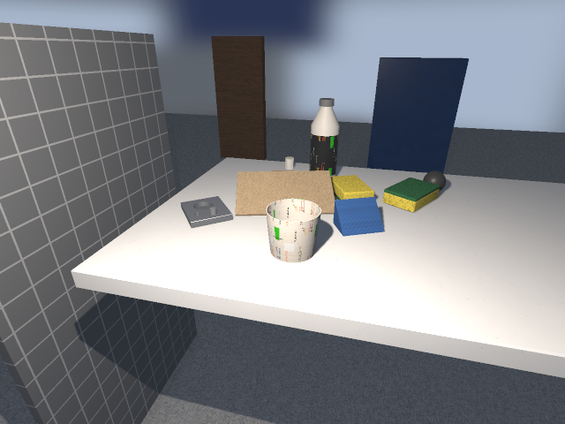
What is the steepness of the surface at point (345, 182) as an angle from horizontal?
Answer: 0 degrees
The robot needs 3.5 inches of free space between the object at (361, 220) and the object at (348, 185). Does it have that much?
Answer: no
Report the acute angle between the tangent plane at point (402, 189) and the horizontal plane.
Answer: 1 degree
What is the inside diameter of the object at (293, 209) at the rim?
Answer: 2.8 inches
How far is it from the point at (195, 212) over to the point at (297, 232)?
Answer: 8.6 inches
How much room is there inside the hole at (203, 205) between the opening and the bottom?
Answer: 0.3 inches
